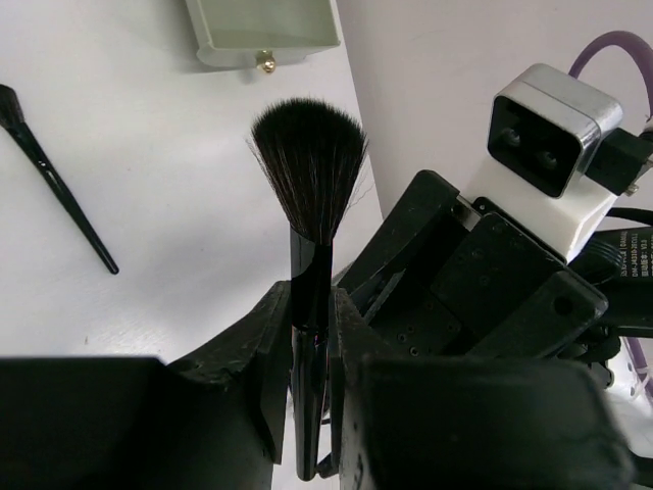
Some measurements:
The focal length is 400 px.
Question: Determine whether the spot at pixel x=611, y=109 is located at a distance greater than 80 millimeters from the camera.
Answer: yes

Question: Are the camera and the spot at pixel x=366, y=285 separated by more than 500 millimeters?
Answer: no

Question: What distance separates the spot at pixel x=244, y=25 from the camera? Report lengths in millimeters.
Answer: 497 millimeters

Question: Nearer to camera: the spot at pixel x=372, y=206, or the spot at pixel x=593, y=315?
Answer: the spot at pixel x=593, y=315

Question: distance from camera to the spot at pixel x=379, y=150? Report lengths in millimeters.
Answer: 778 millimeters

Question: Roughly how far is the spot at pixel x=372, y=206 from the spot at pixel x=379, y=36 in the actual scene? Report lengths in millimeters.
Answer: 299 millimeters

